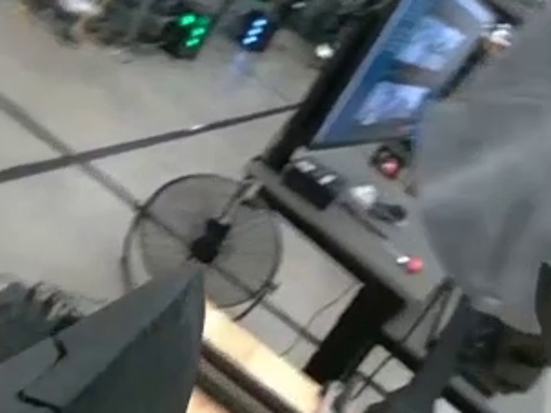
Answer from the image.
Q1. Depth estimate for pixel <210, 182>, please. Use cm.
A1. Looks like 222.1 centimetres.

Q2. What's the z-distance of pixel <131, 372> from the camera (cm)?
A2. I'd say 7.7 centimetres.

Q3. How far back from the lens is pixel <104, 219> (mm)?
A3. Depth: 2689 millimetres.

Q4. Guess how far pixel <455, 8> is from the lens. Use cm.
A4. Somewhere near 128.0 centimetres.

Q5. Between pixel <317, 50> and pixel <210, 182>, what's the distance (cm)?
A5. approx 434.5 centimetres

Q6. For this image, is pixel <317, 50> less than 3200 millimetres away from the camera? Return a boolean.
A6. False

